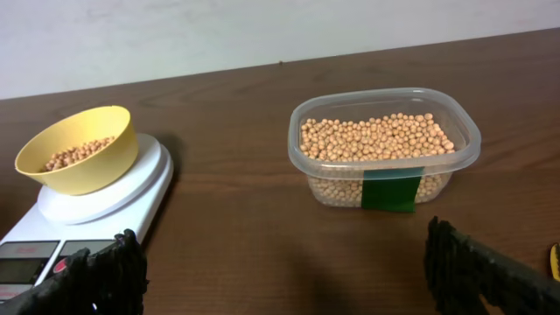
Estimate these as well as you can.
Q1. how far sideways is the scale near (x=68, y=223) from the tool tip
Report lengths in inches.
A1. Maybe 8.5 inches to the left.

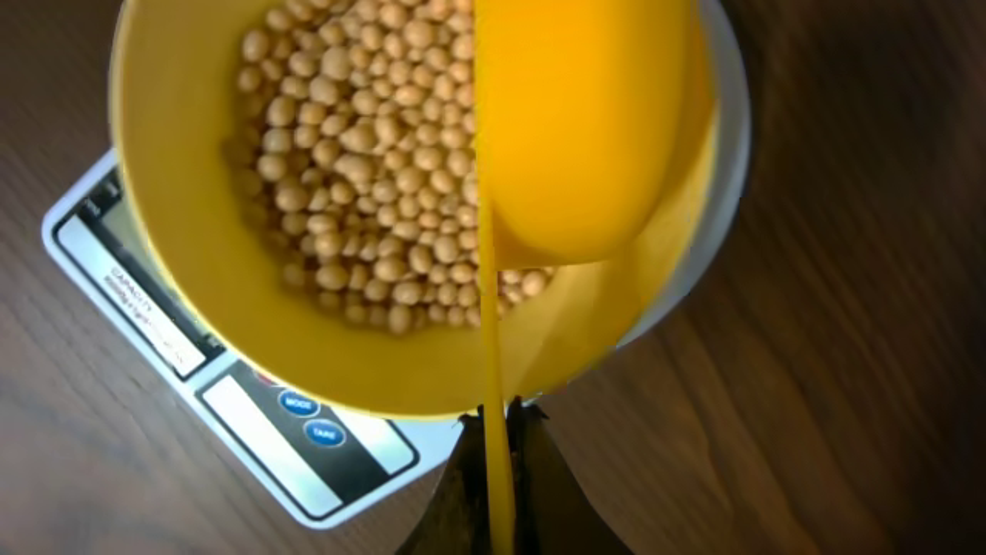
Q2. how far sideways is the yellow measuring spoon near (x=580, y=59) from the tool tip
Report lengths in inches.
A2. Maybe 0.7 inches to the right.

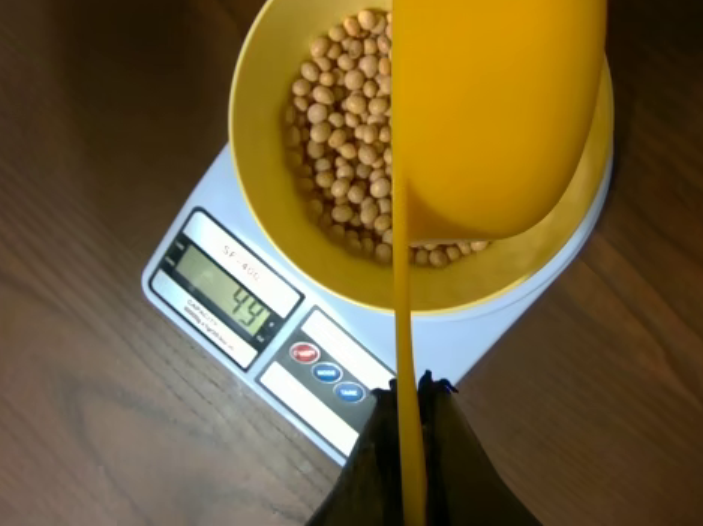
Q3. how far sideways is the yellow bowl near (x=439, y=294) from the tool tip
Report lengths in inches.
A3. Maybe 0.5 inches to the right.

